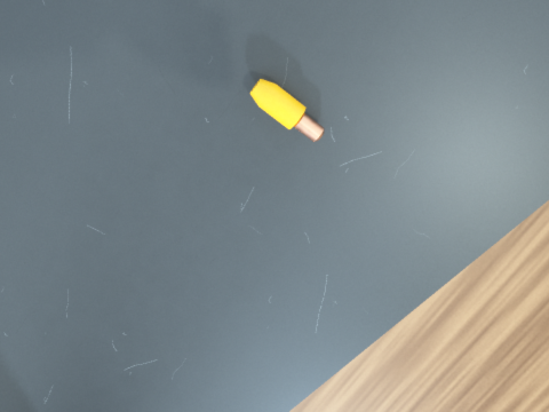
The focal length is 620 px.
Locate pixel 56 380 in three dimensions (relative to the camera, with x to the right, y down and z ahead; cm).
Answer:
(-12.5, 10.0, 35.6)

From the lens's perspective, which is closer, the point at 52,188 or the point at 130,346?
the point at 52,188

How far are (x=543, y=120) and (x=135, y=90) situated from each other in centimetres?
19.3

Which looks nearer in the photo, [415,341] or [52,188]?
[52,188]

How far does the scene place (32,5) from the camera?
0.917 ft

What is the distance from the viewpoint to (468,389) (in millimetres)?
355

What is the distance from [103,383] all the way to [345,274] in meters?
0.15

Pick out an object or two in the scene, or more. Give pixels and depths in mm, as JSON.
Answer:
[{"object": "plug", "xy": [285, 109], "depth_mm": 283}]

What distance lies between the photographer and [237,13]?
0.918 ft

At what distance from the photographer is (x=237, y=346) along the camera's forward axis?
345 millimetres

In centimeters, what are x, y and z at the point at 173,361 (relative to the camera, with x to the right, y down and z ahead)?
(-5.7, 8.7, 34.9)

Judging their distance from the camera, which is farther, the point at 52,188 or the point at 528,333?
the point at 528,333

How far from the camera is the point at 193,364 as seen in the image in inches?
13.78

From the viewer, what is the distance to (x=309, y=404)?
0.36 metres

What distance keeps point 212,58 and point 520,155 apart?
15.5cm

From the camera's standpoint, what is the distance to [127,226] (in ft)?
1.05

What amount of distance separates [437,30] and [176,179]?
0.14 m

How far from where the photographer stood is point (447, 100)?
29.3cm
